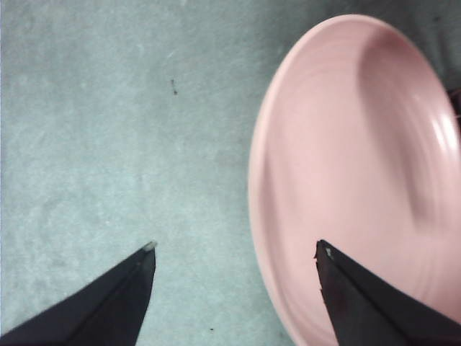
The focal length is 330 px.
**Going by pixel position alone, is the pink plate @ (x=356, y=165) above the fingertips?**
yes

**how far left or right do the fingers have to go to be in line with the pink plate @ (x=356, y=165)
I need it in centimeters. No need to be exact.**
right: 9 centimetres

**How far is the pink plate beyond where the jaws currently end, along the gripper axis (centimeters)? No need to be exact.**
12 centimetres

